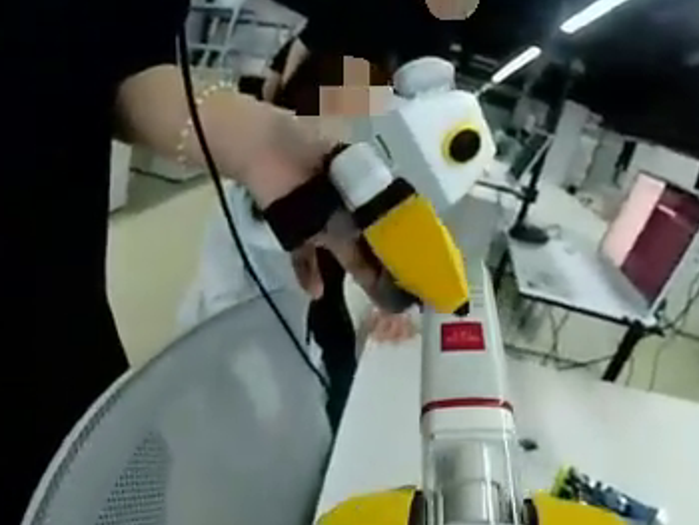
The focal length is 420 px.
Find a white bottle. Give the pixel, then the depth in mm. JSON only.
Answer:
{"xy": [468, 402], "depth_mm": 115}

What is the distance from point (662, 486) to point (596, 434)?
13.1cm

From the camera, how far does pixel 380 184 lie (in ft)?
0.553

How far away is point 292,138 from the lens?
0.266m

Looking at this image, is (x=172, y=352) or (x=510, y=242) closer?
(x=172, y=352)

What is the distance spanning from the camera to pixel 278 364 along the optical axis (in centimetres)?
38.0

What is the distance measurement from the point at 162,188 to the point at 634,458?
3.834m

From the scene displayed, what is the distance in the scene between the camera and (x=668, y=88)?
58.4 cm

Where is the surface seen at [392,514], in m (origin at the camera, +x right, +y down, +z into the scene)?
(0.007, 0.059, 0.087)

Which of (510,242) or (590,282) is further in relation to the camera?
(510,242)

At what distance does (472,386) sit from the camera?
0.393 feet

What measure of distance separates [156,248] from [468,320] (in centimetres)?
265.1

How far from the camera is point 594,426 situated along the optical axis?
514 millimetres

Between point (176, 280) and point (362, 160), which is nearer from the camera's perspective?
point (362, 160)

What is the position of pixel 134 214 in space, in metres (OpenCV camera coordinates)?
(-1.646, -0.379, 2.881)

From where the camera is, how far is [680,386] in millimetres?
2049

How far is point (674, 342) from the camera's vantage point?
2.728m
